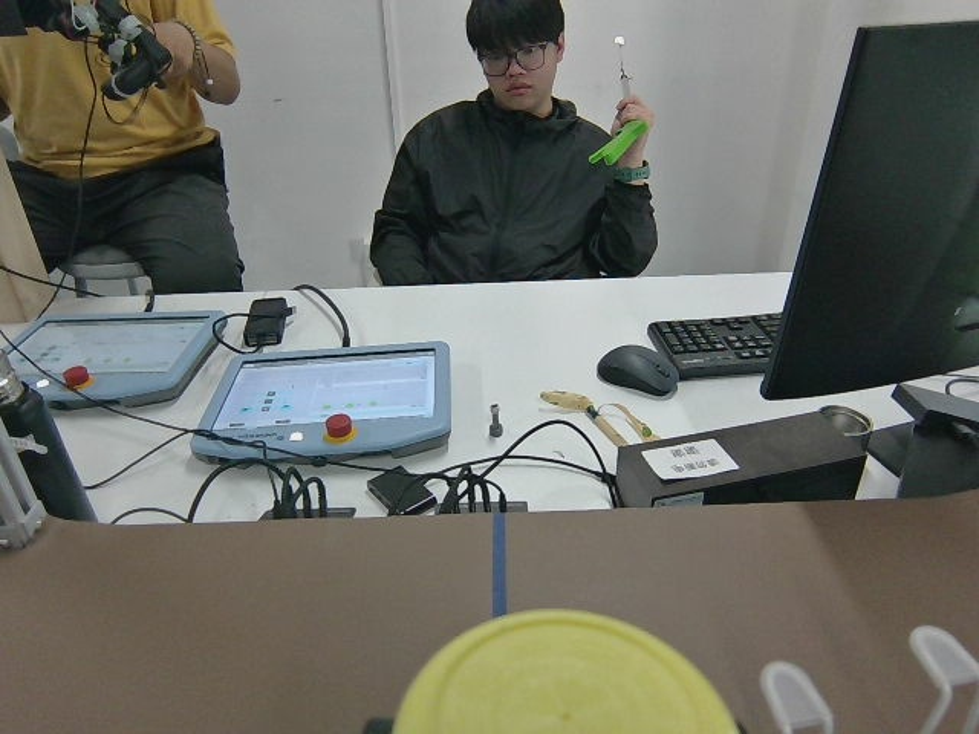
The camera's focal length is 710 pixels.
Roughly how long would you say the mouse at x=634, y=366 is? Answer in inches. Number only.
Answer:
3.9
